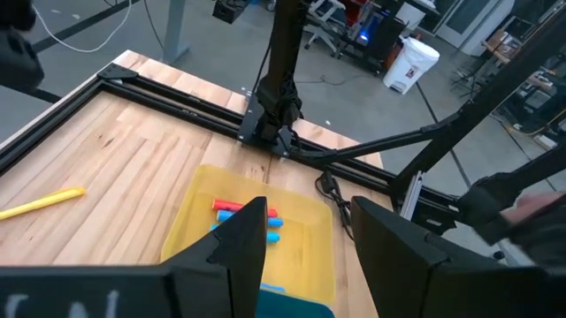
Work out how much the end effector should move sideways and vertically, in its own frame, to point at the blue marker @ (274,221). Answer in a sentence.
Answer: Go 1.2 inches to the left and 9.0 inches down.
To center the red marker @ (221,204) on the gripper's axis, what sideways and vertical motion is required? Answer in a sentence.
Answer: The sideways and vertical offset from the gripper's axis to the red marker @ (221,204) is 4.9 inches to the left and 7.5 inches down.
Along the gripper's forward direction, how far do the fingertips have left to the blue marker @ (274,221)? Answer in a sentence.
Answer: That'd be 14.2 inches.
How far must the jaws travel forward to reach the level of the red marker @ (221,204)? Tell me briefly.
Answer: Estimated 14.0 inches.
